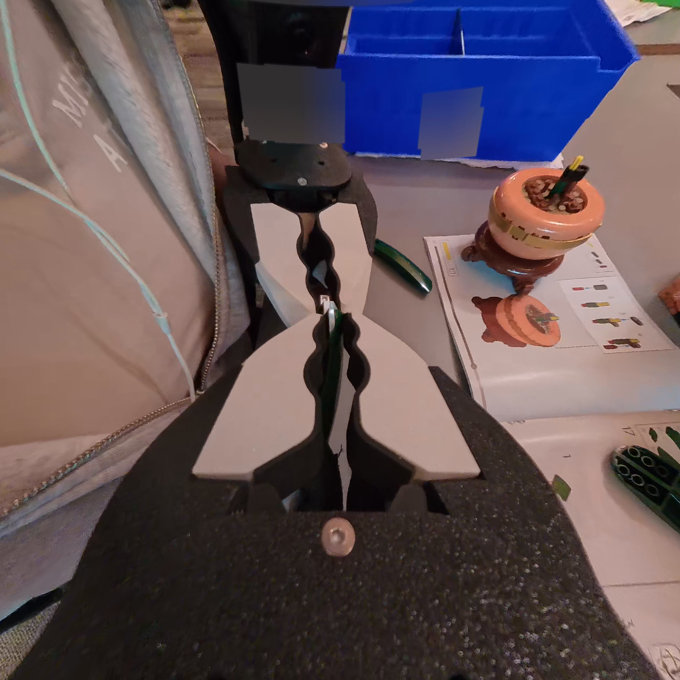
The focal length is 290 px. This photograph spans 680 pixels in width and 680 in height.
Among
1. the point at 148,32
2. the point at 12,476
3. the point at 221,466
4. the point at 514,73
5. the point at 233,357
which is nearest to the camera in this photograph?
the point at 221,466

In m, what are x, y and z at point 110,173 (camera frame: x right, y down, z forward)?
(-0.118, -0.086, 0.147)

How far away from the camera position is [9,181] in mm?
111

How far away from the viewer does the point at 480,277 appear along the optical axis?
0.279m

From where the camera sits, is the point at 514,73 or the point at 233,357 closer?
the point at 233,357

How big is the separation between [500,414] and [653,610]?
12.7 cm

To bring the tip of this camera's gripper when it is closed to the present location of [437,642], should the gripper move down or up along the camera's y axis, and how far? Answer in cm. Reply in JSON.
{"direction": "down", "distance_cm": 5.2}

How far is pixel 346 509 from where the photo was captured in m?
0.193

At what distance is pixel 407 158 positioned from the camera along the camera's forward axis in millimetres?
373

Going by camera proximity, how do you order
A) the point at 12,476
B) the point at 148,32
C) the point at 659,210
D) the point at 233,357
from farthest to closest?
the point at 659,210
the point at 233,357
the point at 148,32
the point at 12,476

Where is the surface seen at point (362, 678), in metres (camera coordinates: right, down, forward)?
(0.003, 0.043, 0.036)

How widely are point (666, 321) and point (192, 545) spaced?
37.6 cm

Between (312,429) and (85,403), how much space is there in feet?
0.399

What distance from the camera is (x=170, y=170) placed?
0.165 metres

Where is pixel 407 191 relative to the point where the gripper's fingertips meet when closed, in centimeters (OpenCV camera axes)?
(8.3, -16.8, 19.9)

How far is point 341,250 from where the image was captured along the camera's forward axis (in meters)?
0.163

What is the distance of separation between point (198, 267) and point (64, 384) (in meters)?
0.102

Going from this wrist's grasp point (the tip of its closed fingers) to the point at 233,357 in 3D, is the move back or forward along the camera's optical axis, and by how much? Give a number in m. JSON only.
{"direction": "forward", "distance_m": 0.089}

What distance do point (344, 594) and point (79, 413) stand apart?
14.6cm

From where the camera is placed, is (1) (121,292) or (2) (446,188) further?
(2) (446,188)

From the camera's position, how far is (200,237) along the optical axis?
0.607ft

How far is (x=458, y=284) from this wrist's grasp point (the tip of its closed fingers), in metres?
0.181

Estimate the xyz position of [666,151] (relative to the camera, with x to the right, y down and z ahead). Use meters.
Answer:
(0.412, -0.238, 0.360)

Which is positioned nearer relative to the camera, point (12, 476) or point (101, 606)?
point (101, 606)

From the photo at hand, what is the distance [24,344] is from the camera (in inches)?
4.37

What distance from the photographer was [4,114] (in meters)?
0.109

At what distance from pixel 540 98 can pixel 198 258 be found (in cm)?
37.2
